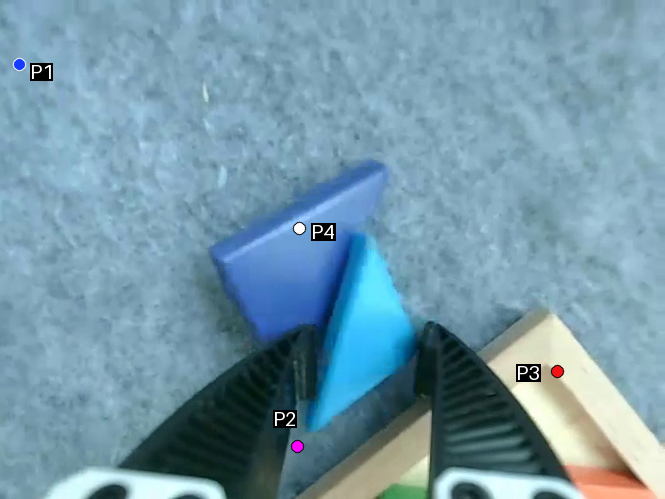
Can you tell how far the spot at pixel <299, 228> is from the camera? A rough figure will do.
about 11 cm

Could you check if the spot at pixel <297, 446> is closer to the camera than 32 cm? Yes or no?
yes

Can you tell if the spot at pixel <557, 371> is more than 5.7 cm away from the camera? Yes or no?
yes

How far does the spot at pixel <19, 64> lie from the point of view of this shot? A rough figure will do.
about 12 cm

